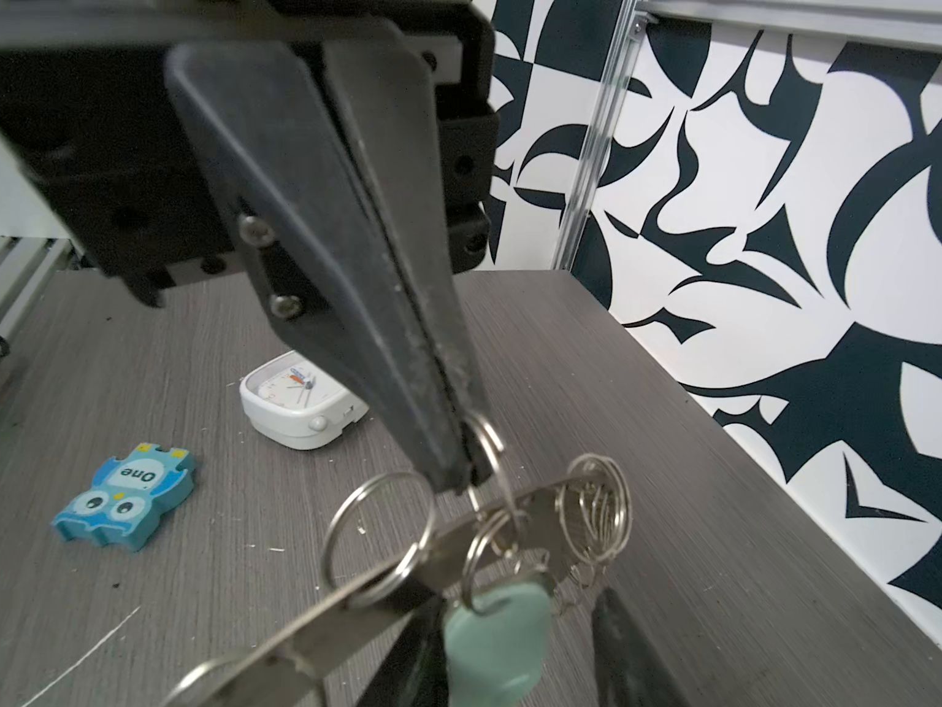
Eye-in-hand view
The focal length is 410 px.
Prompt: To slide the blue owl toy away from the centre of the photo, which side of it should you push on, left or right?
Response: Right.

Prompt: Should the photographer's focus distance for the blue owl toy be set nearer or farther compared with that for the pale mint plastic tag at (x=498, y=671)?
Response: Farther.

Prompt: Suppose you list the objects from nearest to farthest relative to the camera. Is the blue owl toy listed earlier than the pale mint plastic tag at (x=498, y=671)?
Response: No.

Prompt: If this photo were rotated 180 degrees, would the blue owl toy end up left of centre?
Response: No.

